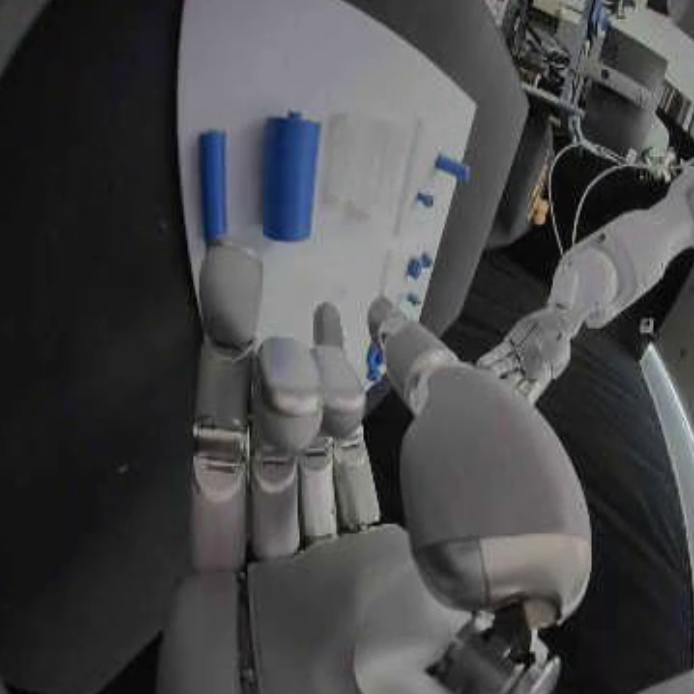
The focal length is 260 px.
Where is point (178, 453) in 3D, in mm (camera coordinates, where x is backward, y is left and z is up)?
(-180, 137, -64)

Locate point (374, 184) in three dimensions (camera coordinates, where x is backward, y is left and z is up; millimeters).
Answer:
(-229, -23, 123)

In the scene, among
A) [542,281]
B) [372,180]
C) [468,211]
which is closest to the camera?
[372,180]

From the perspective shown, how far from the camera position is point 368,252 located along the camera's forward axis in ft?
0.89

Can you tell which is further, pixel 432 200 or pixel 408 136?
pixel 432 200

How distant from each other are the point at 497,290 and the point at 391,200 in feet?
6.83

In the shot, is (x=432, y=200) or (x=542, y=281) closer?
(x=432, y=200)

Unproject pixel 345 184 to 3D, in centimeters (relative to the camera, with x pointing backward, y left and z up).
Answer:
(-20.4, 0.4, 10.9)

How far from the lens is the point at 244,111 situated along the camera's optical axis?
0.12m

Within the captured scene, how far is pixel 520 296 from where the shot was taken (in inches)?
77.99

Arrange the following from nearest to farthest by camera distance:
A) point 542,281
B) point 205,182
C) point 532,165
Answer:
1. point 205,182
2. point 532,165
3. point 542,281

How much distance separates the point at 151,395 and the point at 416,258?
34.1 cm

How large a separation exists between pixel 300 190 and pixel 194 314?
9.2 cm

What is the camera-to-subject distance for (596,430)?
103.4 cm

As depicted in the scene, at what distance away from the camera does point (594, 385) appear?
1.32m

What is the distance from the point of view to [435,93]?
0.23m

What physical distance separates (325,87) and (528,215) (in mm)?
1755

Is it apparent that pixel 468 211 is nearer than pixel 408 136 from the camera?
No

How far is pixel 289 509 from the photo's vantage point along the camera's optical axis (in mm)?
86

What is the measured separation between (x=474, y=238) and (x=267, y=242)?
0.58 m

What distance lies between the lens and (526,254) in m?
2.56

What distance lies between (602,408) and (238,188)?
6.705 ft

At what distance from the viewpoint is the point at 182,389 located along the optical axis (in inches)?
6.59
